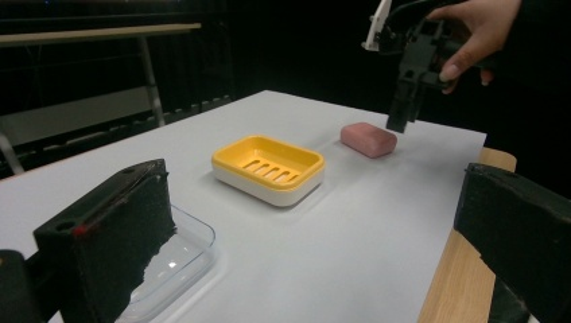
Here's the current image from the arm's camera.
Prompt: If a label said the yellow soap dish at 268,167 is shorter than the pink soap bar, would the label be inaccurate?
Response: yes

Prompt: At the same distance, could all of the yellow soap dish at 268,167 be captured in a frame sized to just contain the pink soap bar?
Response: no

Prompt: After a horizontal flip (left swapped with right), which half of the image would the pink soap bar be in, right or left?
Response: left

